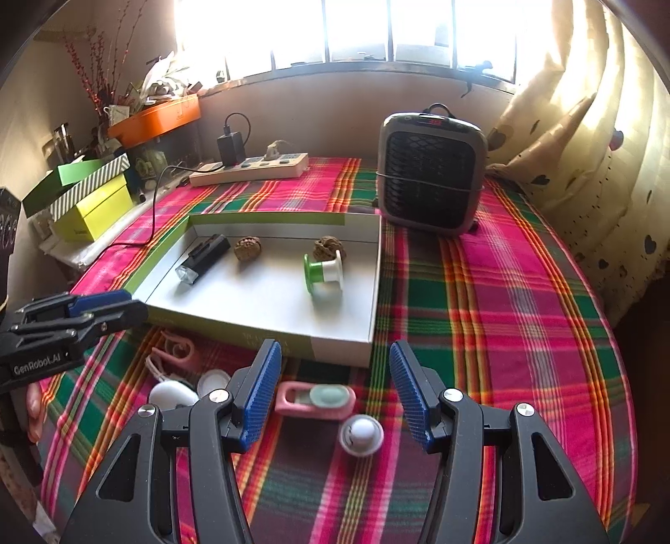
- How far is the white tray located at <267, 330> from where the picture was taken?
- About 16.0 cm.
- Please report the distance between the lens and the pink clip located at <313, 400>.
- About 13.8 cm.
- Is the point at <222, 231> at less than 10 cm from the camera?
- No.
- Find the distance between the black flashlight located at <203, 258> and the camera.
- About 24.9 cm.
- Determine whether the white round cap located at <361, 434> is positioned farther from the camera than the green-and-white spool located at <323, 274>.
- No.
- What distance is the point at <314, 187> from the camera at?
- About 39.7 cm.
